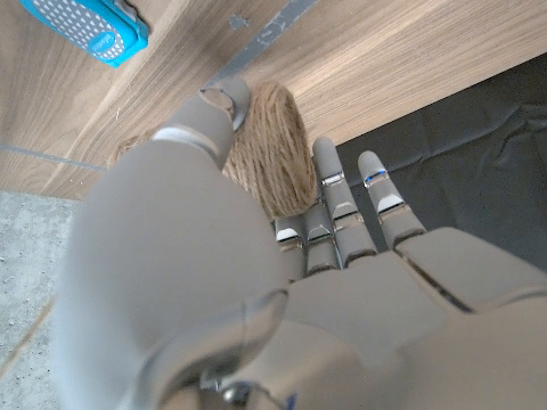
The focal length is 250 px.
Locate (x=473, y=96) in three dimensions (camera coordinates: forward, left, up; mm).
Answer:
(352, -287, 143)

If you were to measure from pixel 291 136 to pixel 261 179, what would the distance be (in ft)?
0.078

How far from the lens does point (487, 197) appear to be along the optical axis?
318mm

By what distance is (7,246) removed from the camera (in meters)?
0.566

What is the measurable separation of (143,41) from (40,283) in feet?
2.010

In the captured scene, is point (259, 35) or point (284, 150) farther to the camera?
point (259, 35)

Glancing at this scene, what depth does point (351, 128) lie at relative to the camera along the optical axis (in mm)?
439

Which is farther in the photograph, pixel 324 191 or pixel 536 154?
pixel 536 154

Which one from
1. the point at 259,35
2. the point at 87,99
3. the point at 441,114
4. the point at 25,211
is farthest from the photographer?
the point at 25,211

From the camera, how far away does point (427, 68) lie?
0.323m

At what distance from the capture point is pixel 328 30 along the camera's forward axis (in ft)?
0.873

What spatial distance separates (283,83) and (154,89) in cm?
16.2

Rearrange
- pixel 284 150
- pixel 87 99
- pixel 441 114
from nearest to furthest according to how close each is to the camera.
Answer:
pixel 284 150
pixel 87 99
pixel 441 114

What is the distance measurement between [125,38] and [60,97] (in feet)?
0.567

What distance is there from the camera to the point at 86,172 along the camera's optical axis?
52.9cm

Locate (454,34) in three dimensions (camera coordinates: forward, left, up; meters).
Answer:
(0.279, -0.203, 0.175)

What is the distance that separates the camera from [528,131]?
0.302 meters

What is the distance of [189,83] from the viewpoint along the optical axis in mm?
323

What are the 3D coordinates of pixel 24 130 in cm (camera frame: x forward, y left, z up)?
(38.9, 36.0, 9.9)

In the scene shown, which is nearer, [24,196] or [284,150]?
[284,150]

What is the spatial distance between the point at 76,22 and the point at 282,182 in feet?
0.720

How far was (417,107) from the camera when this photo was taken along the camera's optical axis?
1.302 feet

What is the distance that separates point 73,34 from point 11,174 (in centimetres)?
45.4
